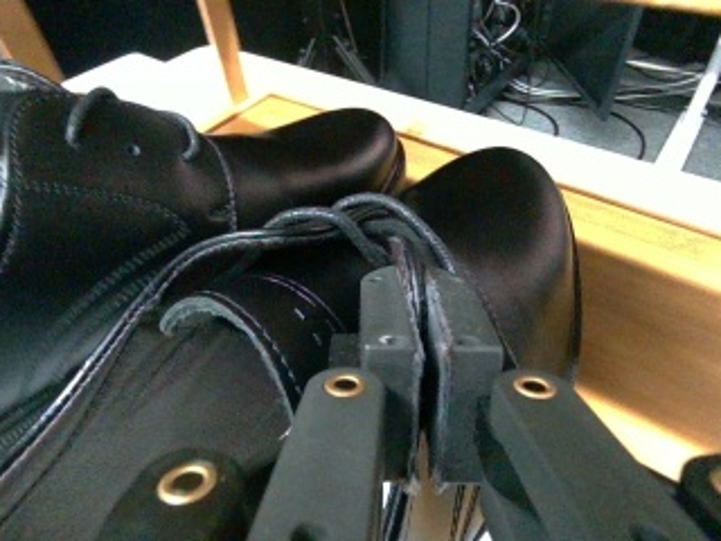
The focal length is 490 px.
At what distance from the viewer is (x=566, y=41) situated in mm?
1651

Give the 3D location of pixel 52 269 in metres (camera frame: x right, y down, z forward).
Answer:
(-0.075, 0.000, 0.118)

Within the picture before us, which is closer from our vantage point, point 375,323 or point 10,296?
point 375,323

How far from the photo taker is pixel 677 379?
21.5 cm

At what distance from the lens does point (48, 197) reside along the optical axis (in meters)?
0.12

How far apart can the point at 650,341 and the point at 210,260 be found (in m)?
0.21

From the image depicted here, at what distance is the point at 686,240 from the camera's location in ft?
0.90

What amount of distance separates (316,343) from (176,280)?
0.157 ft

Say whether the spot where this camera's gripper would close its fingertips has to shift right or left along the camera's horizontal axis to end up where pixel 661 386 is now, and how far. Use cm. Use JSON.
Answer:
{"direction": "right", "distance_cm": 12.3}

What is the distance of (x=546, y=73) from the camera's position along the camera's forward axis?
1881mm

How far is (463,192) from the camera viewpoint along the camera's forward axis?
200 millimetres

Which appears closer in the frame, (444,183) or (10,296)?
(10,296)

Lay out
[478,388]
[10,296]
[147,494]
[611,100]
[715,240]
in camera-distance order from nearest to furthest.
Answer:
[147,494] < [478,388] < [10,296] < [715,240] < [611,100]

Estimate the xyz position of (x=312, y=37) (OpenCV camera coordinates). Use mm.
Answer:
(-148, -716, 1499)

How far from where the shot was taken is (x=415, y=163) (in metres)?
0.35

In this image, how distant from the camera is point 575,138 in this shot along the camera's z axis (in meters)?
1.70

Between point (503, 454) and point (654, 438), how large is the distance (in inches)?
6.69

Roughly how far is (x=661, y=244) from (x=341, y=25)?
1.45 meters

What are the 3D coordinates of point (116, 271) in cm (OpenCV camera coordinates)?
(-6.5, 0.0, 13.0)

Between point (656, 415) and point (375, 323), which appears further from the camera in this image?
point (656, 415)

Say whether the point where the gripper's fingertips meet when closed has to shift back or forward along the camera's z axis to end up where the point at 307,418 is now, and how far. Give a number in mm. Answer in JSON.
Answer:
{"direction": "back", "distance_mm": 50}

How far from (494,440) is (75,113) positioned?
13.2 cm

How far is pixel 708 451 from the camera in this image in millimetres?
193

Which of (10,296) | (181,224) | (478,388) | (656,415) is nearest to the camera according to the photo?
(478,388)

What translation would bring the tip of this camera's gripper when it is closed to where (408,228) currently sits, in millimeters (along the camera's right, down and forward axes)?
(5, -18, 26)

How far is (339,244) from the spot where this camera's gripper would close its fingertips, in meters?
0.04

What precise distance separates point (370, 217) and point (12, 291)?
9.1 cm
